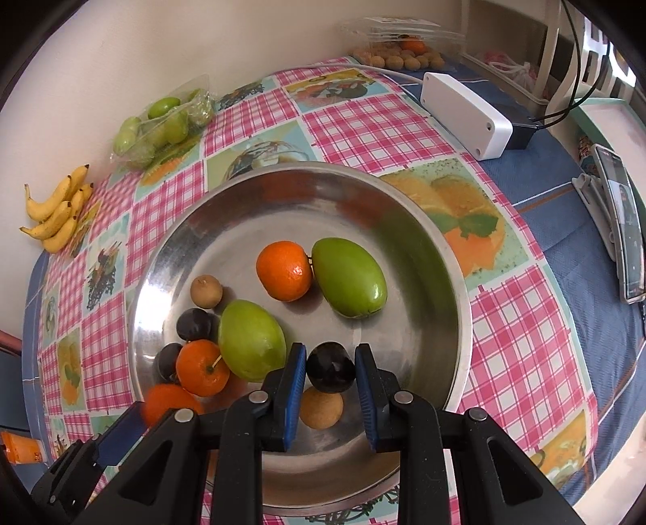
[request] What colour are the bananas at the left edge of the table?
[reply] Yellow
[request] The steel bowl @ (x=424, y=242) vs the dark plum @ (x=331, y=366): is the first one farther from the camera? Reply YES or NO.
[reply] YES
[request] Camera distance of the spot at pixel (x=190, y=263)?
[reply] approximately 18.5 centimetres
[request] what depth is the brown fruit @ (x=321, y=408) at
[reply] approximately 12.2 centimetres
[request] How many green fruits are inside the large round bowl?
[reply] Two
[request] Measure how far the dark plum @ (x=331, y=366) and the brown fruit @ (x=321, y=408) are from each other.
[reply] approximately 3.0 centimetres
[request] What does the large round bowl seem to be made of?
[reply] Shiny metal, likely stainless steel
